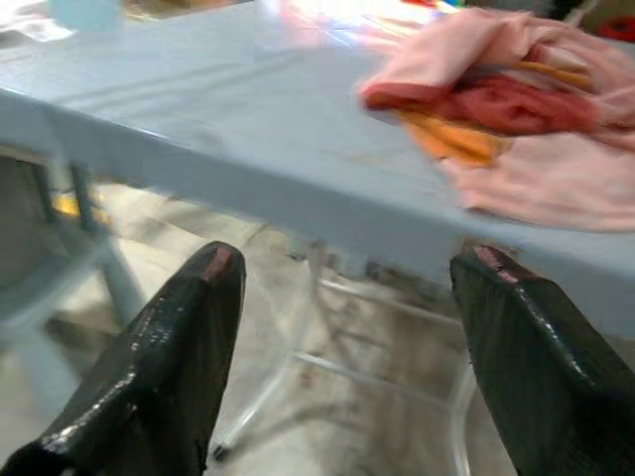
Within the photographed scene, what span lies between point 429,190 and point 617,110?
0.186m

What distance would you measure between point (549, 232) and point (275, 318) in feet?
2.963

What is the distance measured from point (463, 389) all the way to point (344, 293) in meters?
0.459

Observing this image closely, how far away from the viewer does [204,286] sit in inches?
2.87

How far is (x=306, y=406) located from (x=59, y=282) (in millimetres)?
566

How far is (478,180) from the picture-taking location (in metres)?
0.230

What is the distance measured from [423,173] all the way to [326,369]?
77.6cm

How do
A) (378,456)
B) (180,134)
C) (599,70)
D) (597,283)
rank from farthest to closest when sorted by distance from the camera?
(378,456) → (599,70) → (180,134) → (597,283)

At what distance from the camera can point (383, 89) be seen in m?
0.299

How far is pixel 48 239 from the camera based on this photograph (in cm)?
84.8

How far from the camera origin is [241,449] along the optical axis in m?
0.799

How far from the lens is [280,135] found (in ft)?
0.860

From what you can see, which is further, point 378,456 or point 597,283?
point 378,456

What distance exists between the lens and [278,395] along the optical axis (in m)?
0.887

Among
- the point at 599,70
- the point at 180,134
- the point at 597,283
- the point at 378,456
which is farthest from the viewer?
the point at 378,456

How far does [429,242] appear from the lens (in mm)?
211

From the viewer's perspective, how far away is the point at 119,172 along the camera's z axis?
260 mm

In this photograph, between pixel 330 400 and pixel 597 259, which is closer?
pixel 597 259

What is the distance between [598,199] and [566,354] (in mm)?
210

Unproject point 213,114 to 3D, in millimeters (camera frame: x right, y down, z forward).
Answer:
(-70, -83, 279)

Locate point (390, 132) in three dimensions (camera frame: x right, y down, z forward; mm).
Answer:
(52, -71, 279)

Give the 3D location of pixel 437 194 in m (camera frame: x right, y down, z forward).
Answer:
(0.067, -0.022, 0.221)

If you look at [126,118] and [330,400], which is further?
[330,400]
